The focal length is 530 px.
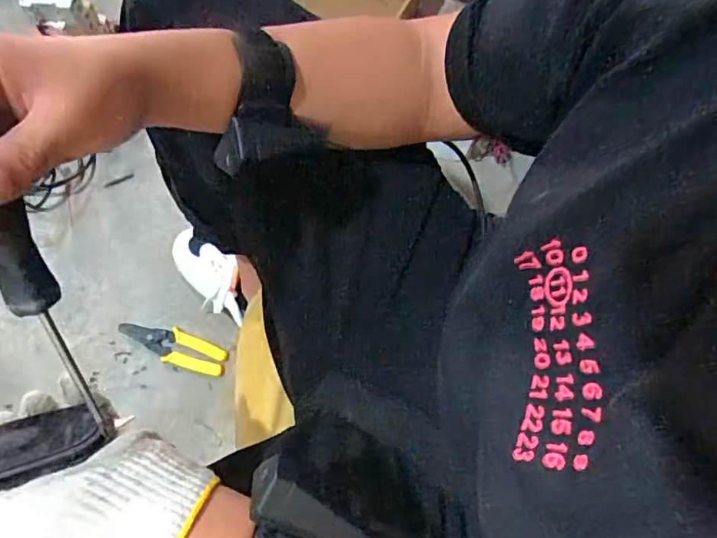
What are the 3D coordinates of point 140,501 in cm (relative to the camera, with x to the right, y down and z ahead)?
(-11.8, 12.6, 27.5)

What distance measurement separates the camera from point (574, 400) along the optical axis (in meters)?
0.268

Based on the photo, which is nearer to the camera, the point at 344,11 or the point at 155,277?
the point at 155,277

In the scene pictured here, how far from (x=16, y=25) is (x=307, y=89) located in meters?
0.869

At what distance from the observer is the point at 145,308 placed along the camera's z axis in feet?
2.620

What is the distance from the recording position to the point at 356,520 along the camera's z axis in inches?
11.68

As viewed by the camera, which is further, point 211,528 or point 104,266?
point 104,266

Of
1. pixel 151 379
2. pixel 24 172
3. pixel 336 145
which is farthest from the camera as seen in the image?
pixel 151 379

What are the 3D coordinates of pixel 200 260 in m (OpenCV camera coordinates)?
(-0.236, -0.012, 0.779)

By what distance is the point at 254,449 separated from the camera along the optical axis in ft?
1.321

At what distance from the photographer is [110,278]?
803 mm

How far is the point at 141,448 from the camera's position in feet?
1.002

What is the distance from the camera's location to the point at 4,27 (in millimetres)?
936

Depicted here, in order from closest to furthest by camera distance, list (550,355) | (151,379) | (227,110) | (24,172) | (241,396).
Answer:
(24,172)
(550,355)
(227,110)
(241,396)
(151,379)

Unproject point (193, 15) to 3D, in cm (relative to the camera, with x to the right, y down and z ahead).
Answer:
(-14.8, -22.6, 47.6)

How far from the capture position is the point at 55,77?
258 millimetres

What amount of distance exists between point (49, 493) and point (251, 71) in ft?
0.881

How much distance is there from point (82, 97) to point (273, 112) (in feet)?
0.405

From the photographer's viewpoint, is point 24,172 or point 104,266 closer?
point 24,172

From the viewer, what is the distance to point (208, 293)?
773 millimetres

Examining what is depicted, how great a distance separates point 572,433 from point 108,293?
726mm

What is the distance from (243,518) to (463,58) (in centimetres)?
32.8

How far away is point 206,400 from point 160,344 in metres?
0.108
